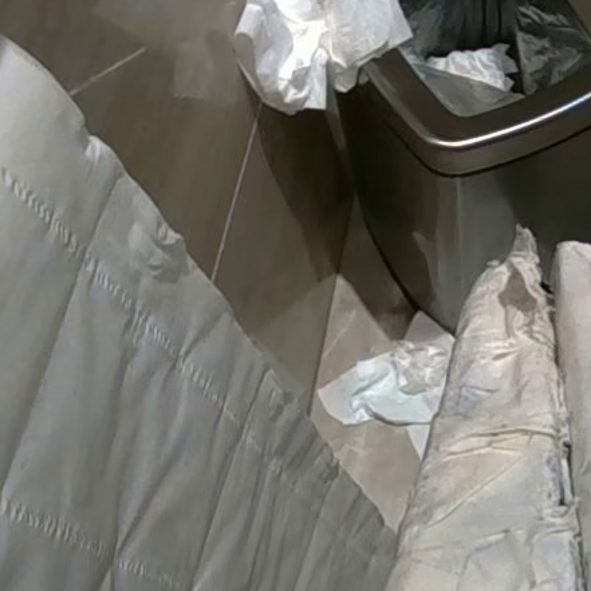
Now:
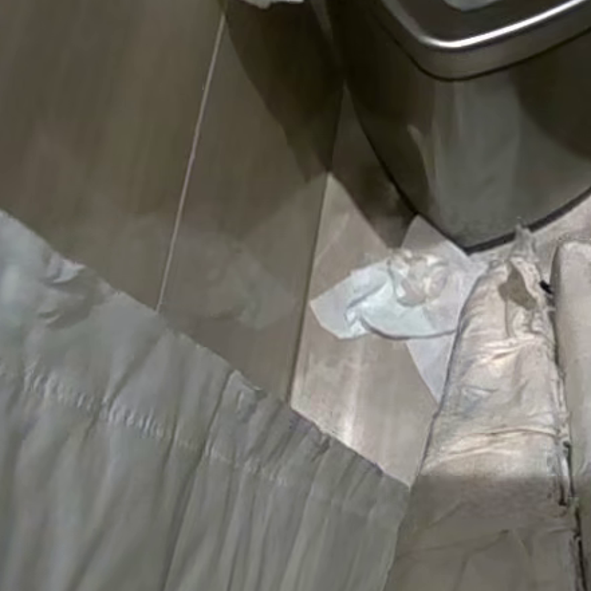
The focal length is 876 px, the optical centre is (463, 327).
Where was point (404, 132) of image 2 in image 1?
[408, 236]
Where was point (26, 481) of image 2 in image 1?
[129, 394]
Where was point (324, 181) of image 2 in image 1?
[334, 281]
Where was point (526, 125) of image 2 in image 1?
[518, 221]
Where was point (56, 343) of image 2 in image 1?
[157, 293]
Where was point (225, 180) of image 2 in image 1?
[249, 265]
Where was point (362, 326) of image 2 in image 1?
[366, 412]
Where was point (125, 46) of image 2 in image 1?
[176, 137]
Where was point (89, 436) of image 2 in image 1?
[170, 378]
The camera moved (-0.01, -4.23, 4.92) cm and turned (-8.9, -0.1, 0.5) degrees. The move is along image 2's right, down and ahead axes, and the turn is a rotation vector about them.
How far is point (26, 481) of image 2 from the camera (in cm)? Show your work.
In image 1: (129, 394)
Lens distortion: small
Without the rotation = (129, 394) rotated by (8.9, 0.1, -0.5) degrees = (131, 261)
Shift in y = 261 - 481 = -220 px
Pixels from centre = 261 - 327 = -66 px
Depth = (focal length × move down - pixels from centre × move ahead) / shift = (876 × (-4.23) - (-66) × 4.92) / (-220) = (-3705.48 - (-324.72)) / (-220) = -3380.76 / (-220) = 15.4 cm
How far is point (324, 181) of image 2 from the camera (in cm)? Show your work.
In image 1: (334, 281)
Lens distortion: small
Without the rotation = (334, 281) rotated by (8.9, 0.1, -0.5) degrees = (332, 143)
Shift in y = 143 - 181 = -38 px
Pixels from centre = 143 - 327 = -184 px
Depth = (focal length × move down - pixels from centre × move ahead) / shift = (876 × (-4.23) - (-184) × 4.92) / (-38) = (-3705.48 - (-905.28)) / (-38) = -2800.2 / (-38) = 73.7 cm
